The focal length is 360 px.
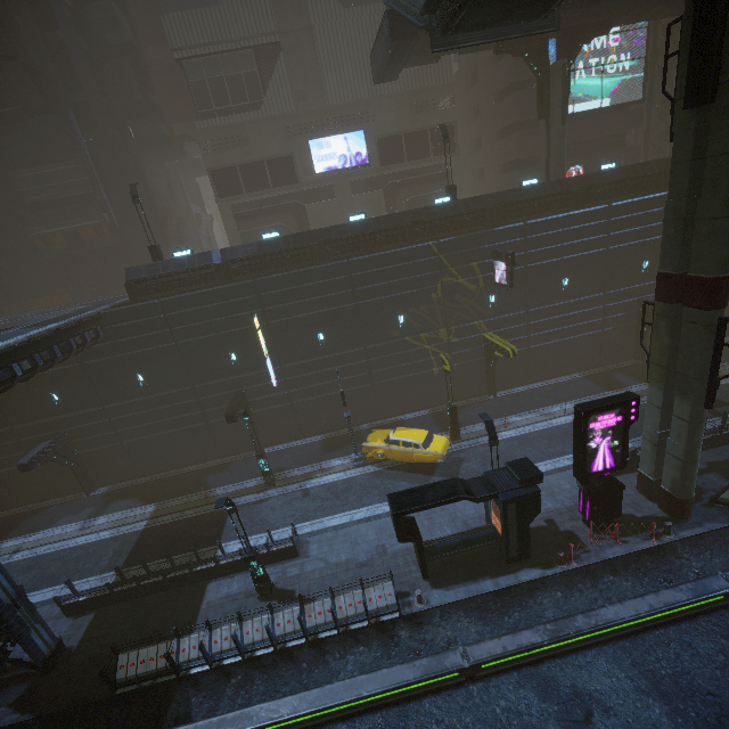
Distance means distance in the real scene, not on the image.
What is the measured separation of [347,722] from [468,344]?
69.5 feet

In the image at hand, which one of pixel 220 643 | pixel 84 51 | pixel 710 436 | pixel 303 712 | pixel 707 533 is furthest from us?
pixel 84 51

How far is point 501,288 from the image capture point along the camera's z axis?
2556 centimetres

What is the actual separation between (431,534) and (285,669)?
25.4ft

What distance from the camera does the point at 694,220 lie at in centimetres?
1218

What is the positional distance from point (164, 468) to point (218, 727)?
18143 millimetres

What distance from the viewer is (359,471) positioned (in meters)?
22.4

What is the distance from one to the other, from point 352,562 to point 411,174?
3436cm

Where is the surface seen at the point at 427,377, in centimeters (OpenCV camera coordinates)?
(466, 97, 2686)

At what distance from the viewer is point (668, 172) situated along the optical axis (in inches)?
974

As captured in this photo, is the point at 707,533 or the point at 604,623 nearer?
the point at 604,623

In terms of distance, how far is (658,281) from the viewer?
13500mm

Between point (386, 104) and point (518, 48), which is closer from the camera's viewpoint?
point (518, 48)

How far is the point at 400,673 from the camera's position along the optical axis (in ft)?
40.7

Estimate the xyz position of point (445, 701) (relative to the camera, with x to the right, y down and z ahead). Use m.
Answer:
(2.70, 11.15, 12.08)

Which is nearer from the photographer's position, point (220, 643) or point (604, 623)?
point (604, 623)

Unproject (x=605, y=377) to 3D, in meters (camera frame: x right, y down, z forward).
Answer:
(17.90, 0.97, 27.08)

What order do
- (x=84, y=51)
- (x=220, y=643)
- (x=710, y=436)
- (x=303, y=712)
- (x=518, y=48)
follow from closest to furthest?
(x=303, y=712) < (x=220, y=643) < (x=710, y=436) < (x=518, y=48) < (x=84, y=51)

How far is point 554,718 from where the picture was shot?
1119 centimetres

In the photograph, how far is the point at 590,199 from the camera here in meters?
24.9

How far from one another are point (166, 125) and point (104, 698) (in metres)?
45.6

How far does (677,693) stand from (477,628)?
19.4 feet

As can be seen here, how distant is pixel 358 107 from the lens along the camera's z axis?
3459 cm
